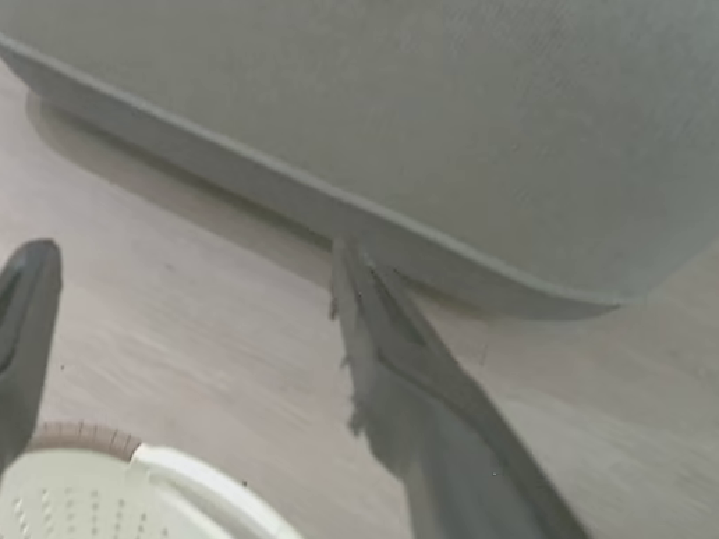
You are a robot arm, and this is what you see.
Please tell me the depth of the grey seat at (400,43) as seen from the camera.
=> ~15.6 inches
Estimate the real-world distance between the grey seat at (400,43) and the spot at (169,315).
=> ~11.1 inches
Say whether the spot at (694,314) sits closer to the lens than the spot at (169,248) does.
=> nope
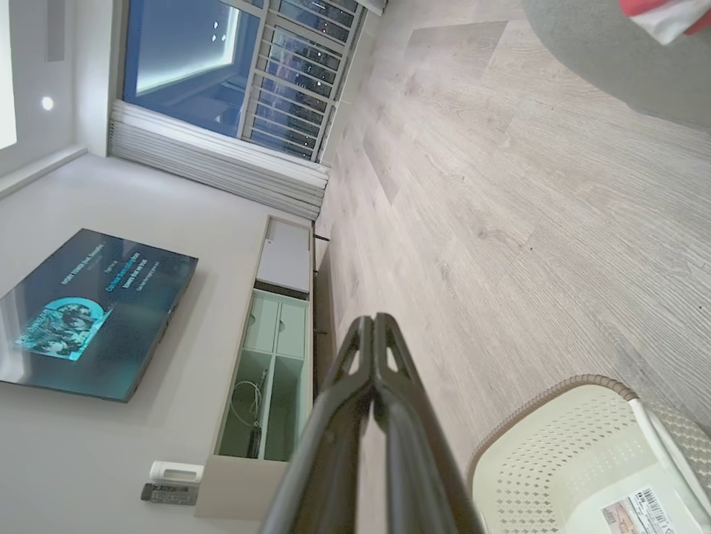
Please tell me the depth of the wall television at (69,311) as seen from the camera.
=> ~71.9 inches
Estimate the real-world distance between the wall television at (69,311) and the low cabinet at (269,349).
=> ~39.5 inches
Say whether the spot at (608,185) sits closer to the lens than the basket at (563,453) does.
=> nope
